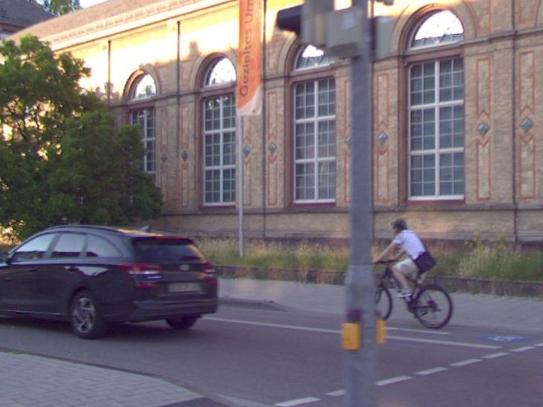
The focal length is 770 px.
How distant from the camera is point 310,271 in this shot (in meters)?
18.1

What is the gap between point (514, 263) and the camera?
14.9 meters

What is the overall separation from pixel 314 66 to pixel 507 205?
8.90 meters

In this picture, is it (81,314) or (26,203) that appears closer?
(81,314)

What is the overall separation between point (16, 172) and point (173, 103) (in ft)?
21.6

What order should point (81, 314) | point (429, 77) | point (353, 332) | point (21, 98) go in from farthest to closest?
point (21, 98)
point (429, 77)
point (353, 332)
point (81, 314)

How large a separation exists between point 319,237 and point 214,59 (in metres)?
8.70

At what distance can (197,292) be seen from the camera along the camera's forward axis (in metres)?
9.18

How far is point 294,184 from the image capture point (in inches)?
1070

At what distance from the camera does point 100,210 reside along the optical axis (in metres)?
27.8

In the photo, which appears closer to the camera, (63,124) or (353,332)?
(353,332)

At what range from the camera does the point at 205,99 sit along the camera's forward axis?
3029cm

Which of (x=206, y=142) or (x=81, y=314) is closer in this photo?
(x=81, y=314)

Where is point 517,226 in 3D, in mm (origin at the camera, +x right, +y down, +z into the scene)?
(6767, 621, 20639)

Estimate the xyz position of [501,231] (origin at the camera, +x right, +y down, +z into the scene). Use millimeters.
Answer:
(6411, 755, 20854)

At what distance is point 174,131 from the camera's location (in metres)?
31.2

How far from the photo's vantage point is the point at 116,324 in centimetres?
960

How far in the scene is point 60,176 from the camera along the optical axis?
2767cm

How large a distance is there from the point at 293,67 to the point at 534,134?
9.82m

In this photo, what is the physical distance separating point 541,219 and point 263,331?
38.6 feet

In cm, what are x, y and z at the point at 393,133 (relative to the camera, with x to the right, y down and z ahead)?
(384, -211, 2368)

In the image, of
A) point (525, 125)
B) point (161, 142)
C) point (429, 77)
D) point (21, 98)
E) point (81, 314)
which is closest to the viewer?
point (81, 314)

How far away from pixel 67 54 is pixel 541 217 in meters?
19.5
